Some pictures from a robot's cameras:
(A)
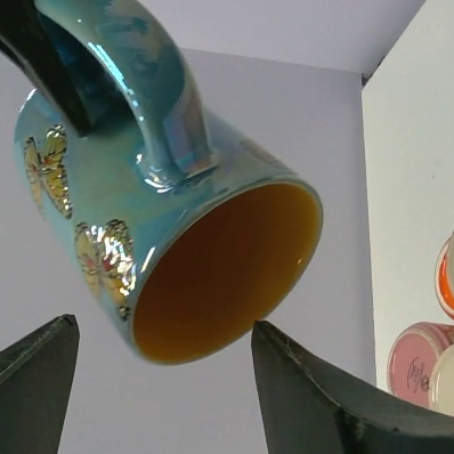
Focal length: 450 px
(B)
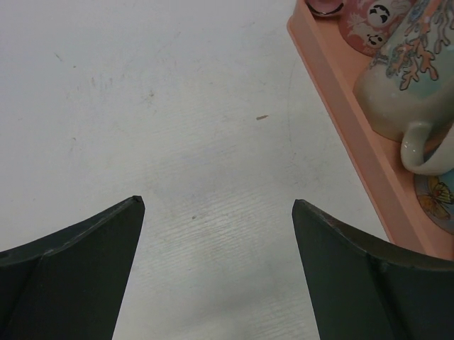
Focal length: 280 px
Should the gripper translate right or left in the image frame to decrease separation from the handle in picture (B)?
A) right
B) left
A
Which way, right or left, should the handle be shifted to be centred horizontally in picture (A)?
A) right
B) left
A
